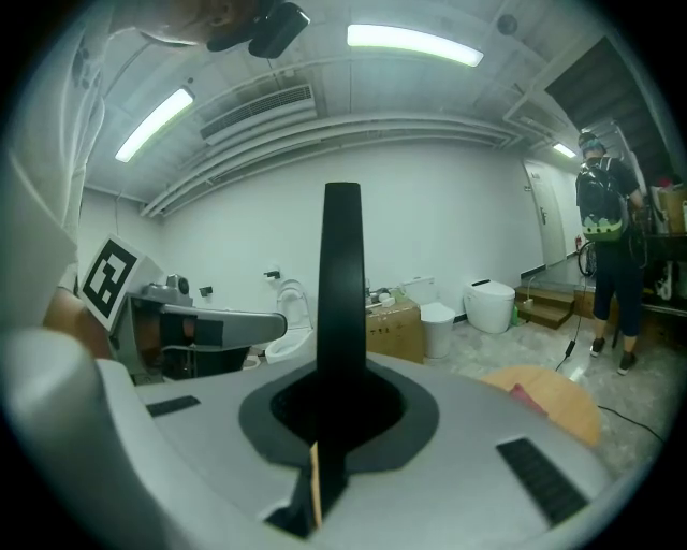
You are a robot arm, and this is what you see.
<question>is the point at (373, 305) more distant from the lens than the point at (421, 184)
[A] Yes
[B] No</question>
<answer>B</answer>
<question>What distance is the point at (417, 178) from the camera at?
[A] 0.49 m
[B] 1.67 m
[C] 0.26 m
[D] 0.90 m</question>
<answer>B</answer>
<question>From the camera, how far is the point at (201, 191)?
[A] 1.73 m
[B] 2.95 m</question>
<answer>A</answer>
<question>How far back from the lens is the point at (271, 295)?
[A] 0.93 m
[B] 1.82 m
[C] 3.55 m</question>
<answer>B</answer>
